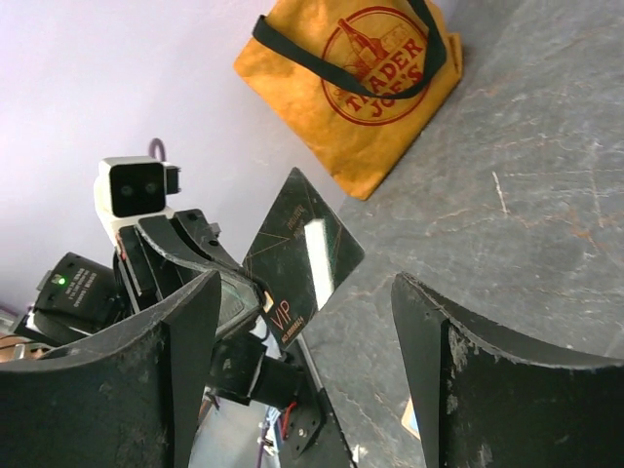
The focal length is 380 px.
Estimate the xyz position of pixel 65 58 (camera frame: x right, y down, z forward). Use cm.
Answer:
(-40.5, -29.4, 62.7)

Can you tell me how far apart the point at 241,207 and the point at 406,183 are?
1.131 feet

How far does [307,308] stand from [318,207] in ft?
0.162

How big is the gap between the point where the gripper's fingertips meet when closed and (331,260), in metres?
0.020

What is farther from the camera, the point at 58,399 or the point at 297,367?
the point at 297,367

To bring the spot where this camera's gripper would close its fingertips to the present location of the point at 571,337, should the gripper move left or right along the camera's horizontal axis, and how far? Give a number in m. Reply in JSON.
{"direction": "right", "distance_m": 0.184}

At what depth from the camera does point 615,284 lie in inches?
9.96

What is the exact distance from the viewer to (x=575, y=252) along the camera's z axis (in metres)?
0.287

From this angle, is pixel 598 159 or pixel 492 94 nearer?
pixel 598 159

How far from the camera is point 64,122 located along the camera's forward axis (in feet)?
2.135

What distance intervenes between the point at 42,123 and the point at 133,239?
1.768ft

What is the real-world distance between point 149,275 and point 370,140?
1.421ft

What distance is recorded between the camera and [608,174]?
11.49 inches

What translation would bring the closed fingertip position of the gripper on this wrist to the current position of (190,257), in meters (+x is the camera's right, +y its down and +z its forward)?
(-0.074, -0.003, 0.094)

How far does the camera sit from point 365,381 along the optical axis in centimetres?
43.7

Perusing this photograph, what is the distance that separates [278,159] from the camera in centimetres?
75.2

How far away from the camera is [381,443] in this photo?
37.1 cm

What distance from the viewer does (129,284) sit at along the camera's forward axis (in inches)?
10.32

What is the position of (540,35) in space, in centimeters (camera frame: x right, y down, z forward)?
(26.8, -23.3, 44.0)

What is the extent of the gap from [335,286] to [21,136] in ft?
2.350

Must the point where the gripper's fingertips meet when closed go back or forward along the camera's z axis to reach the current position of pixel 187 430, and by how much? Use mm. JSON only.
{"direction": "back", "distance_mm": 41}

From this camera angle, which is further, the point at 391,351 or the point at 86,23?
the point at 86,23

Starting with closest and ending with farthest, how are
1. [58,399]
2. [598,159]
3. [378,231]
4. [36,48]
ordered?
[58,399], [598,159], [378,231], [36,48]

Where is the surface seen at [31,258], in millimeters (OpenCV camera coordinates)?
(-515, 43, 698)

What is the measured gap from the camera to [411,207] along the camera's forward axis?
51.9 centimetres

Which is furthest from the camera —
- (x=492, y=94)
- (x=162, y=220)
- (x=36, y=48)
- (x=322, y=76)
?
(x=36, y=48)

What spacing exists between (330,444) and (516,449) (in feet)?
1.390
